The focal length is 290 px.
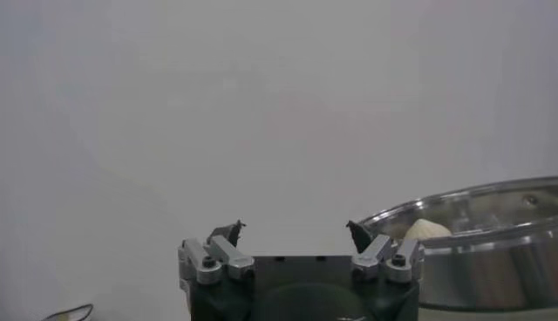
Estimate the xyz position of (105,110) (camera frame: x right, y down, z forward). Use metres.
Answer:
(-0.398, -0.117, 0.649)

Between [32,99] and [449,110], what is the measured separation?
96.0cm

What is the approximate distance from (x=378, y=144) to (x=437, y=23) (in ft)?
1.063

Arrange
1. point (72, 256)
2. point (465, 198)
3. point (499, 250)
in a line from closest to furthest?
point (499, 250) → point (465, 198) → point (72, 256)

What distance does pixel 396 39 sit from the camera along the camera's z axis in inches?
26.51

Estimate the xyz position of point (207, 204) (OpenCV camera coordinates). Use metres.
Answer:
(-0.165, 0.097, 0.652)

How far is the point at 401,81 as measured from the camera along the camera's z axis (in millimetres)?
670

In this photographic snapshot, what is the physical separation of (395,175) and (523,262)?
1.360 feet

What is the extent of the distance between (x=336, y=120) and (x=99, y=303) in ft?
2.227

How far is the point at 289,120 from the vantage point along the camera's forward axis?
2.172 ft

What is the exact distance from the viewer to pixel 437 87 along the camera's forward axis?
2.205 ft

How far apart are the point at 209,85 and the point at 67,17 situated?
0.358 metres

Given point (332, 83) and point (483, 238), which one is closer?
point (483, 238)

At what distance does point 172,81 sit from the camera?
655mm

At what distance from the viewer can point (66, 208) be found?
2.109ft

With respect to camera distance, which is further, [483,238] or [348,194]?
[348,194]

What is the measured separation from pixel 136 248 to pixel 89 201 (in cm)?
15.1

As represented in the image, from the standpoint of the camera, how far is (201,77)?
2.158ft

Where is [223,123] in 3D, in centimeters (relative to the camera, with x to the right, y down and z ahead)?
(-13.0, -8.7, 65.7)

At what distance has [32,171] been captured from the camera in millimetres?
641

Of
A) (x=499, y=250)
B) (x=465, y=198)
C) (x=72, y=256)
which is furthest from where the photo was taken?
(x=72, y=256)

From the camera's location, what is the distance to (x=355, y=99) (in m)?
0.667

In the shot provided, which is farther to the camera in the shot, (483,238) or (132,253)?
(132,253)
